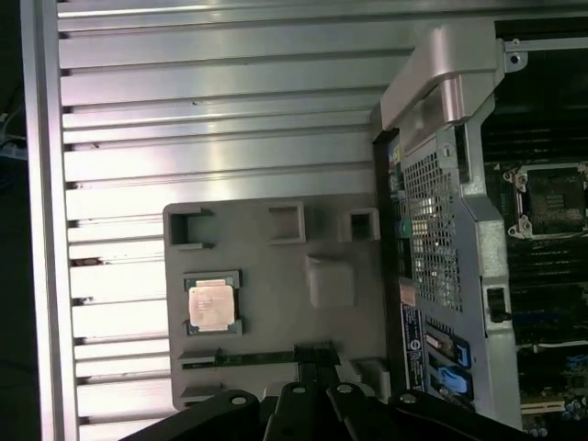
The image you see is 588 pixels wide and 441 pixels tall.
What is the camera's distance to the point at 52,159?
36.9 centimetres

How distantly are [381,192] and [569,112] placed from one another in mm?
210

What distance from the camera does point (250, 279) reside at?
0.364 m

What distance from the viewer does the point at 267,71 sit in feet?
1.240

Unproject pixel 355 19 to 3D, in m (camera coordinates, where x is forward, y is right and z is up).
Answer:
(0.382, 0.065, 0.217)

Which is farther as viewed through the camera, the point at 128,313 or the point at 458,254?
the point at 128,313

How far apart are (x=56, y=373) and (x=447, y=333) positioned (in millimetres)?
371

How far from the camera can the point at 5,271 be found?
1.127 m

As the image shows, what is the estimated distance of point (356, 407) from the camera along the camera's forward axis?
102 millimetres

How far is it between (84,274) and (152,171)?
12.4 cm

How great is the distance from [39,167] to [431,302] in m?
0.395

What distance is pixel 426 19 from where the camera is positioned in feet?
1.260

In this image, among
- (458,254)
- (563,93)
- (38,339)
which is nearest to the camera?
(458,254)

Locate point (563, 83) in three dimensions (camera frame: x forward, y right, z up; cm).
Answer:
(29.3, 22.0, 11.6)

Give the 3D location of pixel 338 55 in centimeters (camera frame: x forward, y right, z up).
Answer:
(38.0, 4.7, 17.8)

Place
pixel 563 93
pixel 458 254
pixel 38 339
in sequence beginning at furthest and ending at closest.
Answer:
pixel 38 339
pixel 563 93
pixel 458 254

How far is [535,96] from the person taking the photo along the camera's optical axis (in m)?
0.329

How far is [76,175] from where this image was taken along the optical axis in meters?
0.368

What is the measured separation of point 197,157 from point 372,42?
220 millimetres

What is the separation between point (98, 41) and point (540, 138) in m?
0.466

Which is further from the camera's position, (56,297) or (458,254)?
(56,297)

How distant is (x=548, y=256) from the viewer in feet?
1.187
